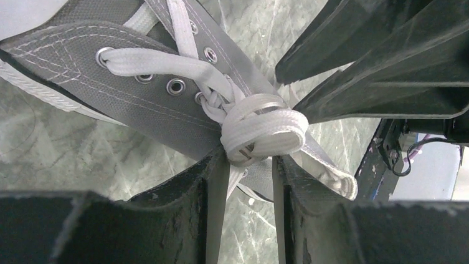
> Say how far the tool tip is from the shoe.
Approx. 74 mm.
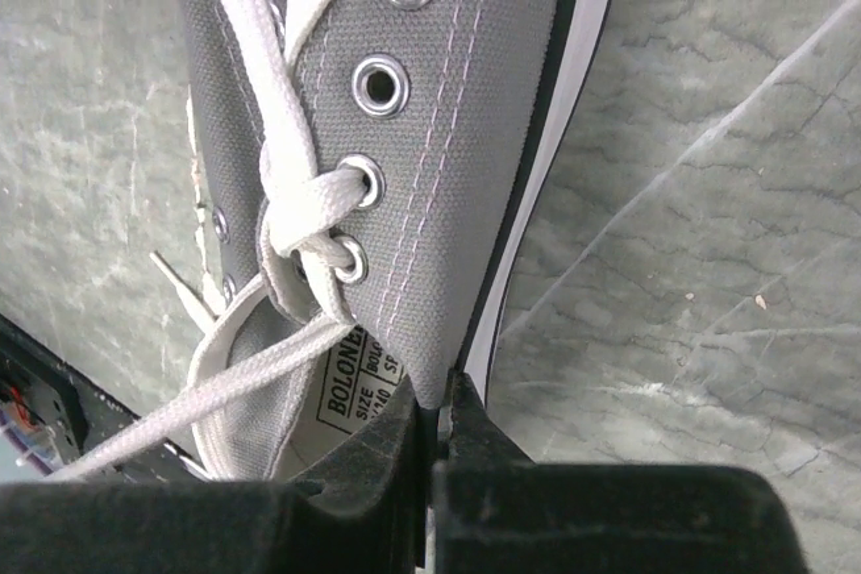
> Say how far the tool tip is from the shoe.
Approx. 77 mm.
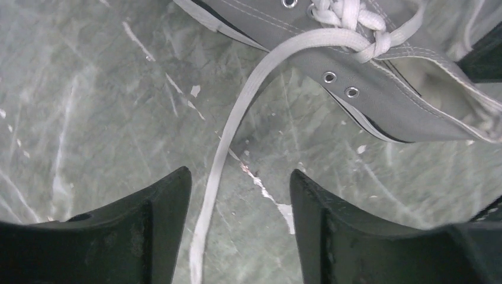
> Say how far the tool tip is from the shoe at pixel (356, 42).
Approx. 93 mm.
